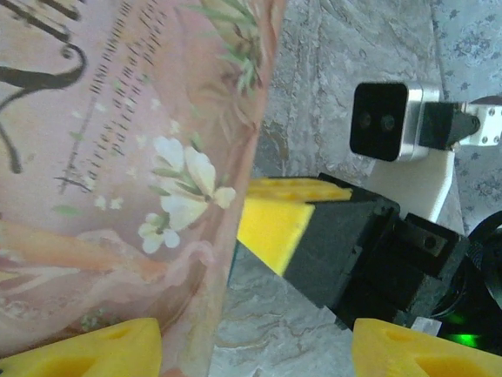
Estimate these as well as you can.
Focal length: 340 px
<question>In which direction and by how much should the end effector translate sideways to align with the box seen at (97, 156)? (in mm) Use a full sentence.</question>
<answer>Measured sideways from the fingers, the position of the box seen at (97, 156) is 40 millimeters left.</answer>
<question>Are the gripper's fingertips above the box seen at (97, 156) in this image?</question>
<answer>No.</answer>
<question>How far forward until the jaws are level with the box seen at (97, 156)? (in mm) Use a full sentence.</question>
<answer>The along-axis distance from the fingertips to the box seen at (97, 156) works out to 14 millimeters.</answer>
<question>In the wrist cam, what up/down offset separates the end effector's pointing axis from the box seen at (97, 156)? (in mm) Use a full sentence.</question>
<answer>The vertical component of the box seen at (97, 156)'s offset from the gripper axis, in the wrist image, is 47 millimeters up.</answer>
